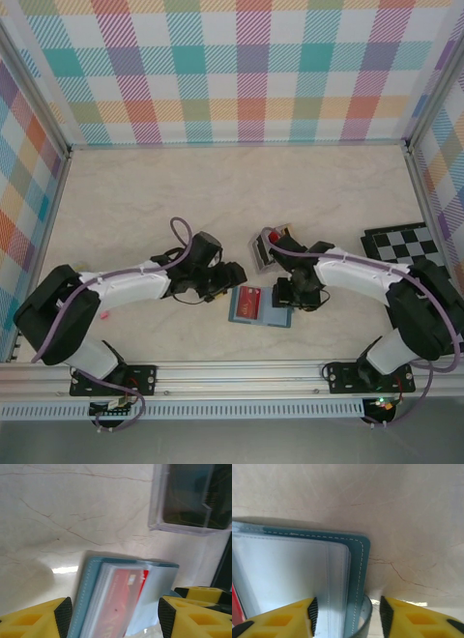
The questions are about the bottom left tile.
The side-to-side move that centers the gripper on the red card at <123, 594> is 0.8 centimetres right.
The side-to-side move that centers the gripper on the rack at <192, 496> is 6.6 centimetres right.
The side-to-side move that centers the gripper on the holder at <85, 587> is 2.4 centimetres left.
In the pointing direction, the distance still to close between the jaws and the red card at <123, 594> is 3.6 centimetres.
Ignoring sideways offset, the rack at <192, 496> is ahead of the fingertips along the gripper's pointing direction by 6.0 centimetres.
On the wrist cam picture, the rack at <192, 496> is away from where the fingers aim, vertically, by 6.2 centimetres up.
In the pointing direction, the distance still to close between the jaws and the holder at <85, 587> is 2.3 centimetres.
